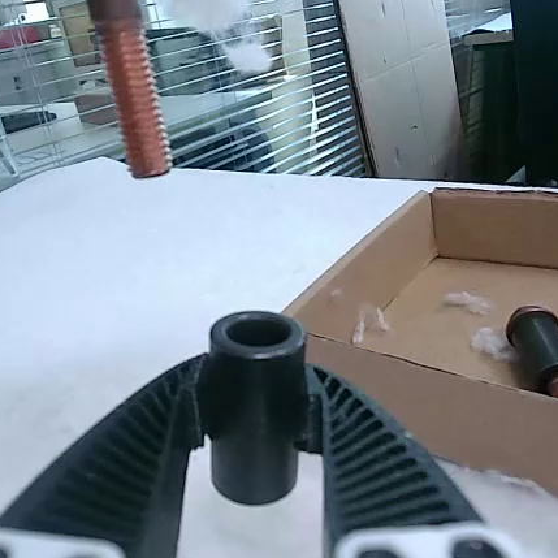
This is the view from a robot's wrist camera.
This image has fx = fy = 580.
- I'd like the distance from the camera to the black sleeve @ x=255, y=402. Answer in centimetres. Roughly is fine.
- around 11cm
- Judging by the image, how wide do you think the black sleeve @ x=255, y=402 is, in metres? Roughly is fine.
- around 0.02m
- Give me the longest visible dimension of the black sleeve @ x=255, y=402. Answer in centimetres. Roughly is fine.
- around 4cm
